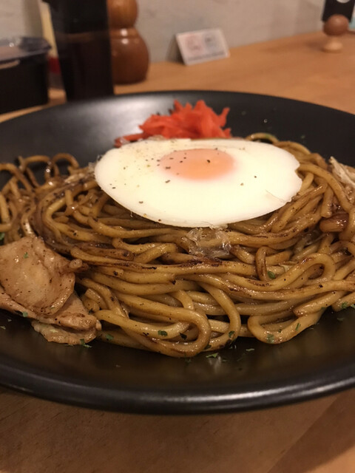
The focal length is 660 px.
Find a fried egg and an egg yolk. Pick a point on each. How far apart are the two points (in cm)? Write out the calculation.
Fried egg: pixel (198, 179), depth: about 32.7 cm
Egg yolk: pixel (197, 163), depth: about 33.7 cm
Gap in the image plane: about 0.9 cm
Depth gap = 33.7 - 32.7 = 1.0 cm
Total distance = sqrt(gap in the image plane^2 + depth gap^2) = sqrt(0.9^2 + 1.0^2) = 1.3 cm
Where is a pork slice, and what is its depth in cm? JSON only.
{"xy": [72, 316], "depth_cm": 29.1}
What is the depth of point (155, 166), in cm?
34.0
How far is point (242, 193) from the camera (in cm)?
31.9
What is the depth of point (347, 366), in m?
0.245
